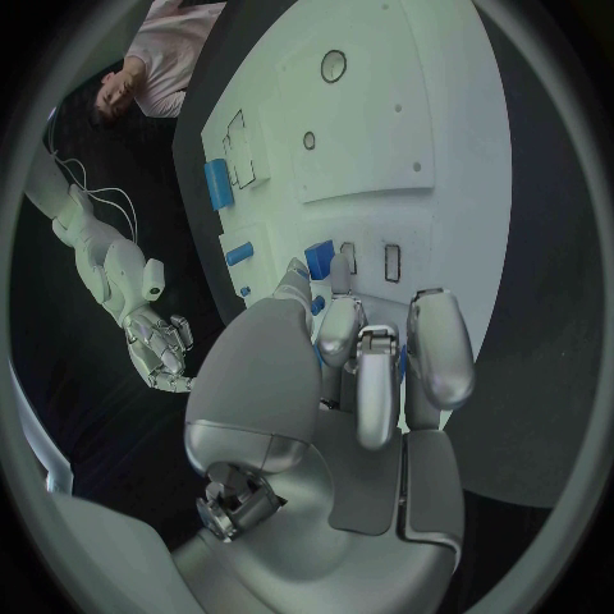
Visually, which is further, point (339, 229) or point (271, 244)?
point (271, 244)

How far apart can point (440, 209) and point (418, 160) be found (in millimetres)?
28

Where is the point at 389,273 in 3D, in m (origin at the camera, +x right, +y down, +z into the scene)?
(0.061, -0.022, 0.125)

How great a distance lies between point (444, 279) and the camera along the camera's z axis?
4.05 inches

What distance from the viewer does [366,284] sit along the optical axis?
0.468 ft

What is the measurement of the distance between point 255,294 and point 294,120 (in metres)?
0.204

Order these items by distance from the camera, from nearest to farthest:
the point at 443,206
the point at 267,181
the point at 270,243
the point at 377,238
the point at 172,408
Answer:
1. the point at 443,206
2. the point at 377,238
3. the point at 267,181
4. the point at 270,243
5. the point at 172,408

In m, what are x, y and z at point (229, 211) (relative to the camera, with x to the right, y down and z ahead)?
(-0.123, -0.119, 0.239)

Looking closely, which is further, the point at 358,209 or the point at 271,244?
the point at 271,244

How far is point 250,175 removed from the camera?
15.3 cm

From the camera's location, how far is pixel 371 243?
12.5 cm

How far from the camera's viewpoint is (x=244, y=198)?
0.203 m

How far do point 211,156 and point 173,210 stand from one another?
462 mm

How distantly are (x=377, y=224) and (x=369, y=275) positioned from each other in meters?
0.035

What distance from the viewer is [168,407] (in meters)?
0.789

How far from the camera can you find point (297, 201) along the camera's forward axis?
0.156 metres

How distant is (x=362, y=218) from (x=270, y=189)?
10.7 cm

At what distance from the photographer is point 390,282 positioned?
12.7 centimetres

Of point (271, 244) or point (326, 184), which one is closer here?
point (326, 184)

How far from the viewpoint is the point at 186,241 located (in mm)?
565

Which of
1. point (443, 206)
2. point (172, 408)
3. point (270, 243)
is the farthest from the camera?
point (172, 408)

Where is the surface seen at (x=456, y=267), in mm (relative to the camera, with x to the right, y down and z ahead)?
(100, -22, 94)

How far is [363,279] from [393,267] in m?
0.027
